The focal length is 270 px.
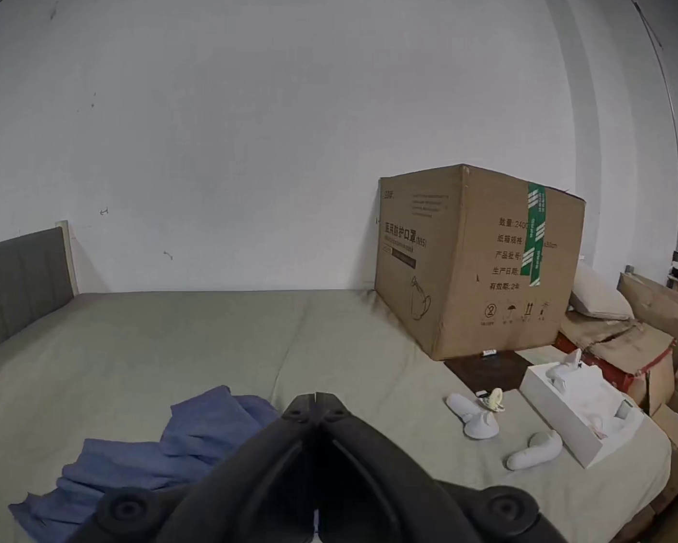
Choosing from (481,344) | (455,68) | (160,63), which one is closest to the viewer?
(481,344)

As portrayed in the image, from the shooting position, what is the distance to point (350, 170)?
1097 millimetres

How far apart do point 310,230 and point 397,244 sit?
1.220ft

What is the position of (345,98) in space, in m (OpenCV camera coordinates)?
(0.043, -0.728, 1.011)

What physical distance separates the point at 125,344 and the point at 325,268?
832 mm

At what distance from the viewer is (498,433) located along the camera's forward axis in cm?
41.2

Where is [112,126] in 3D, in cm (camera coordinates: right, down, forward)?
(-99.5, -68.0, 83.0)

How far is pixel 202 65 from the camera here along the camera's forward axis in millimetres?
856

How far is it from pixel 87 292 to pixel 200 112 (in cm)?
103.0

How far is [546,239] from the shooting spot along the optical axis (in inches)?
25.22

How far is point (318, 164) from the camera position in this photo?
42.01 inches

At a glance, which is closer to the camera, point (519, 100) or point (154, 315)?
point (154, 315)

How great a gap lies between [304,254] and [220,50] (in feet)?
3.257

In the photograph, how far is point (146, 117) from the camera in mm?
865

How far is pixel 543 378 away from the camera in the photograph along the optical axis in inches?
18.79

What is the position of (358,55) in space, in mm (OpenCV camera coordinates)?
(109, -946, 964)

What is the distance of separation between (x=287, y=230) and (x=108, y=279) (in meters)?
0.914

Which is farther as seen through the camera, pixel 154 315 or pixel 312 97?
pixel 312 97

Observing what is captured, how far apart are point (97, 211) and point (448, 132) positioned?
166.7cm

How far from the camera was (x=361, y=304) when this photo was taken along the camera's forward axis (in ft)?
3.445

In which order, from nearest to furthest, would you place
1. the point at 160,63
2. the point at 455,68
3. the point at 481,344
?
the point at 481,344
the point at 160,63
the point at 455,68

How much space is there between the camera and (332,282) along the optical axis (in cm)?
120.8

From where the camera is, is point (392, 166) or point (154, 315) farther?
point (392, 166)
